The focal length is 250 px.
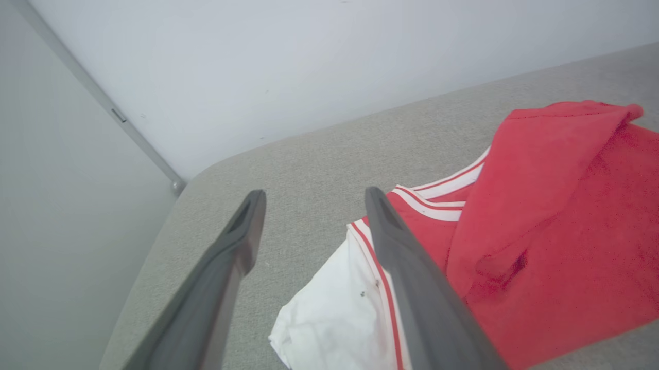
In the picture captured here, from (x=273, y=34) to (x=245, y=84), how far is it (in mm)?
125

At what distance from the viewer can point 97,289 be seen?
43.5 centimetres

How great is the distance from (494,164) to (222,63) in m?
0.531

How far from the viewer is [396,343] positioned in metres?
0.184

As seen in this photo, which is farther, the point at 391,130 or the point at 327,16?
the point at 327,16

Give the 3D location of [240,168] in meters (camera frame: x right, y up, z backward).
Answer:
(-0.153, 0.014, -0.439)

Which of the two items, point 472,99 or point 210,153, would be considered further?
point 210,153

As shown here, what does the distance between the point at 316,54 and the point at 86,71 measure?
1.620 ft

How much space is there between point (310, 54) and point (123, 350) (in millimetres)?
550

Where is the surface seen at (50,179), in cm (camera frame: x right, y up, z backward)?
(-47.7, -0.4, -40.6)

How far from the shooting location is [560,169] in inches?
7.91

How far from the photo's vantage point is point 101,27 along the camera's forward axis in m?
0.463

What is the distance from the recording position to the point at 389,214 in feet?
0.287

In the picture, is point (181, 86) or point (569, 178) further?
point (181, 86)

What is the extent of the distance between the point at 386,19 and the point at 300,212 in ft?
1.397

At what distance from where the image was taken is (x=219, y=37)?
0.495 m

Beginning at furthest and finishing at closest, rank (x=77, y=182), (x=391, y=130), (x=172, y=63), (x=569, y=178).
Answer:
(x=172, y=63) > (x=77, y=182) > (x=391, y=130) > (x=569, y=178)

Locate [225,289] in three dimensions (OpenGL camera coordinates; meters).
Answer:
(-0.028, -0.031, -0.068)

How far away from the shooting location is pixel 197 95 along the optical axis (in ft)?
1.868

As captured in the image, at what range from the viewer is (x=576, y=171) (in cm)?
19.1

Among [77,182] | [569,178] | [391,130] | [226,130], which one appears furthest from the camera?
[226,130]

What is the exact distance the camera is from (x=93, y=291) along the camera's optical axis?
1.401ft

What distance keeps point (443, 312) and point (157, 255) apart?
0.403 m
